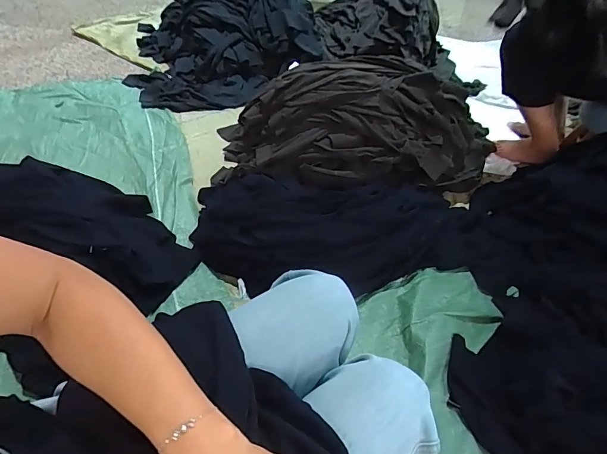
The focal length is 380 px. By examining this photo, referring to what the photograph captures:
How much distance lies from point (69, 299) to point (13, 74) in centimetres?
175.2

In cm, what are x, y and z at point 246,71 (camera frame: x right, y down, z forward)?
(-23.7, -64.1, 154.8)

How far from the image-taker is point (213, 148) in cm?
130.0

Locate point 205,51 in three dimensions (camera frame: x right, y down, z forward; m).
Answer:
(-0.406, -0.725, 1.549)

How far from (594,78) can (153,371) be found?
1.308 meters

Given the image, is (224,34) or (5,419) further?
(224,34)

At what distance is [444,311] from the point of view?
87.4 cm

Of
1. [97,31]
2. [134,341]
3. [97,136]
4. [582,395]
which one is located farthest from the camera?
[97,31]

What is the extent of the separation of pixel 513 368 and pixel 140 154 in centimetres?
120.0

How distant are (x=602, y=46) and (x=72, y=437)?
1.341 meters

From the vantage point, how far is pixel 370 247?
90.7 cm

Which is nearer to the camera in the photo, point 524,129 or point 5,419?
point 5,419

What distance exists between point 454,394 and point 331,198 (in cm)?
52.1

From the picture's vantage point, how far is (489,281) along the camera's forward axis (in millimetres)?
972

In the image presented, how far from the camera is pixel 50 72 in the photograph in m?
1.597

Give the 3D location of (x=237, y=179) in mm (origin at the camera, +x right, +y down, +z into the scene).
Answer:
(-202, -146, 1144)

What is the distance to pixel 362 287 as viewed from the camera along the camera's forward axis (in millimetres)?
928

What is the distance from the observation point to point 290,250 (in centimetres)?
90.6

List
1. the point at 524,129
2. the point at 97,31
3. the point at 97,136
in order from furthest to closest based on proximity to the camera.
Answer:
the point at 97,31 > the point at 524,129 > the point at 97,136

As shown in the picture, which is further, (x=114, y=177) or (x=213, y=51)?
(x=213, y=51)

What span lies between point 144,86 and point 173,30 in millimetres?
351

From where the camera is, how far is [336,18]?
1756 mm

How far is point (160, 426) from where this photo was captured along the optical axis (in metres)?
0.288
